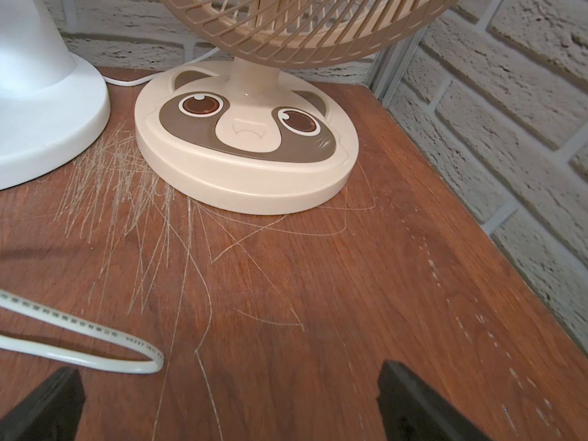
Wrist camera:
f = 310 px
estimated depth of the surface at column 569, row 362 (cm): 22.9
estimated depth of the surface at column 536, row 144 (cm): 33.4
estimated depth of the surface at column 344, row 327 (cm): 19.6
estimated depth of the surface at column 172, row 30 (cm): 34.0
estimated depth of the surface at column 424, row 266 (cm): 24.6
